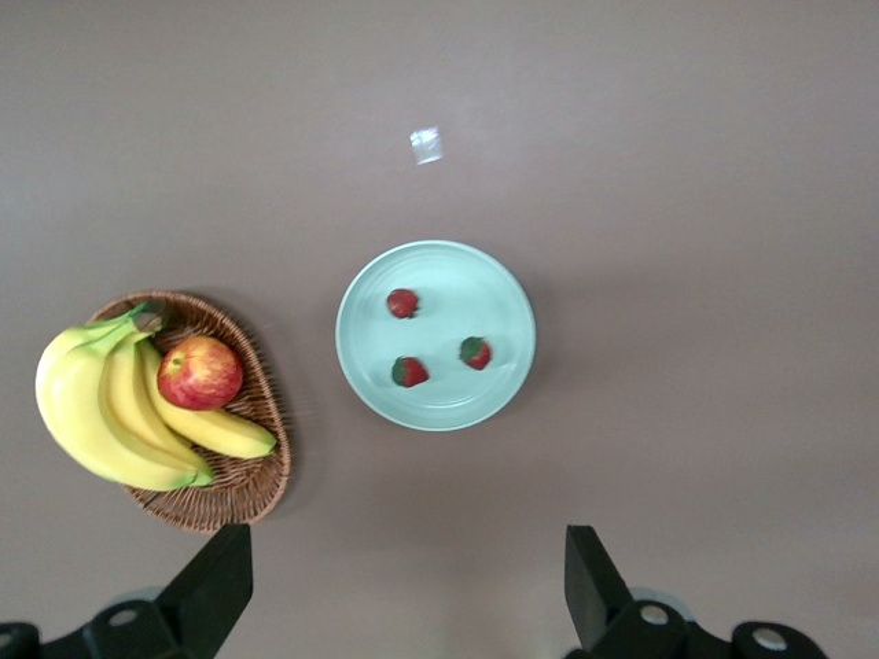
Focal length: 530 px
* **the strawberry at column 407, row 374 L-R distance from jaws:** left: 3 centimeters
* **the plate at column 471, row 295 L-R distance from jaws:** right: 4 centimeters
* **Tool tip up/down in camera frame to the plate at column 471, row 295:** up
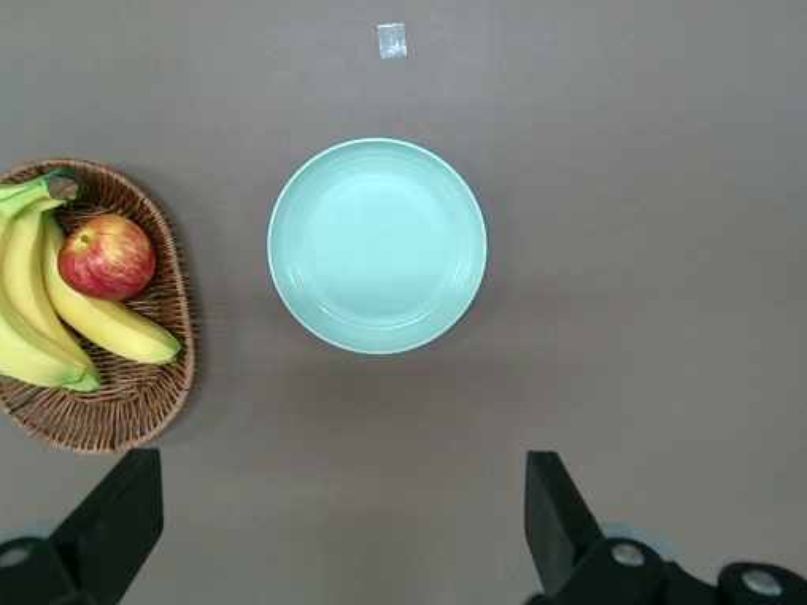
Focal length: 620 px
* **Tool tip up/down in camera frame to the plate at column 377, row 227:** up
